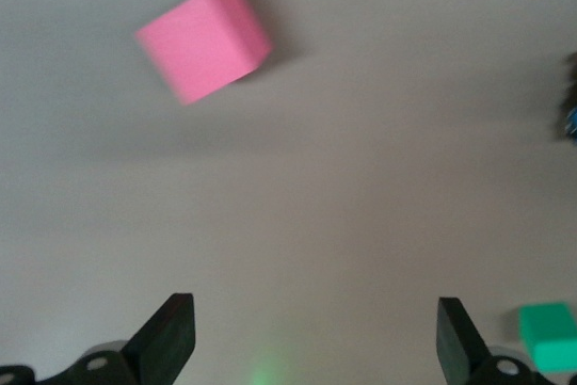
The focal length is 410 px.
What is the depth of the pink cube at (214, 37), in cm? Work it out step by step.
Real size ≈ 7.8 cm
Endpoints: (159, 68), (254, 16)
Size in pixels = √((254 - 159)² + (68 - 16)²) = 108 px
Distance from the camera = focal length × real size / size in pixels = 410 × 7.8 / 108 = 29.6 cm
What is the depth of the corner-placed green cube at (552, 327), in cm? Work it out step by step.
Real size ≈ 7.0 cm
Endpoints: (552, 303), (552, 371)
Size in pixels = 371 - 303 = 68 px
Distance from the camera = focal length × real size / size in pixels = 410 × 7.0 / 68 = 42.2 cm
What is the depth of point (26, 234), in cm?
45.2
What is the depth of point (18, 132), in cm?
38.8
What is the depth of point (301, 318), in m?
0.497
